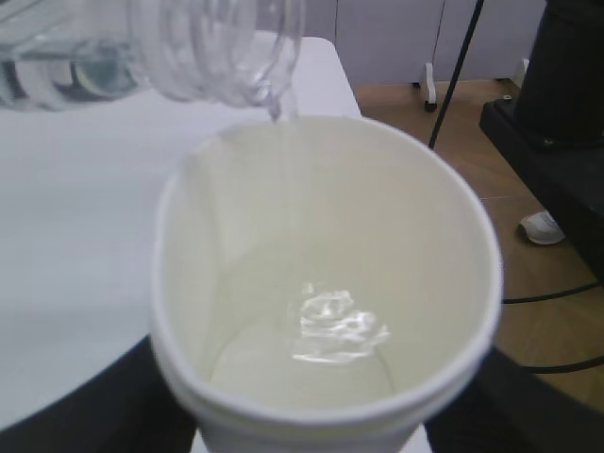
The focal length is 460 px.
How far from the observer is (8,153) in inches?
16.17

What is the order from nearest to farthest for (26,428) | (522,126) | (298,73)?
1. (26,428)
2. (522,126)
3. (298,73)

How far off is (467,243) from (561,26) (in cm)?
30.7

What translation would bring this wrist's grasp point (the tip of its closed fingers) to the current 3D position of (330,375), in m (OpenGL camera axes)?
(0.006, -0.016, -0.014)

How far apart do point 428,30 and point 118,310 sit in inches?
76.41

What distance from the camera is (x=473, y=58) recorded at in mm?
2110

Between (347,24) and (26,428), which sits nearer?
(26,428)

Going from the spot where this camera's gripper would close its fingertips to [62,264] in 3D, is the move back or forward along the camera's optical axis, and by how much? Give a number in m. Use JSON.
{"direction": "forward", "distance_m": 0.193}

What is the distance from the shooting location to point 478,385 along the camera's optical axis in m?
0.081

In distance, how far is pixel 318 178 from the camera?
120 millimetres

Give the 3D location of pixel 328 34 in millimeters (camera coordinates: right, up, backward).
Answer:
(106, 703, -1852)

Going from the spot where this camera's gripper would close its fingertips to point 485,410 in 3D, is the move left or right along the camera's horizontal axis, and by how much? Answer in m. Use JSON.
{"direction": "right", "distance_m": 0.028}

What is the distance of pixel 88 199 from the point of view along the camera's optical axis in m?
0.365

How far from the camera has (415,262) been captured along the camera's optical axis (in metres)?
0.114

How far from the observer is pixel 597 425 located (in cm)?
6.7

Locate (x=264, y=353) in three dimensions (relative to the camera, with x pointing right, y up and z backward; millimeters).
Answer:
(-11, -42, -137)

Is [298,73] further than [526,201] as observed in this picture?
No

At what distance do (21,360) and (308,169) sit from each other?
231mm

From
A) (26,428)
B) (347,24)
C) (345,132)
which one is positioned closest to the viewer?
(26,428)

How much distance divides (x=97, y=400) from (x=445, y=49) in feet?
7.132

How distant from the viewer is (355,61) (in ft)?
6.421

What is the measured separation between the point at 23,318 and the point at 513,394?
0.290 meters

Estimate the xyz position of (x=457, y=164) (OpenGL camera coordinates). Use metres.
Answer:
(0.588, 0.177, -1.767)

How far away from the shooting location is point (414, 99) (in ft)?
6.944

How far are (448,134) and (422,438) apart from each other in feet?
6.005

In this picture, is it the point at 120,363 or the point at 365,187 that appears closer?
the point at 120,363

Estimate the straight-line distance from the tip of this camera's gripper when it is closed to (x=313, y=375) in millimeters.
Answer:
21
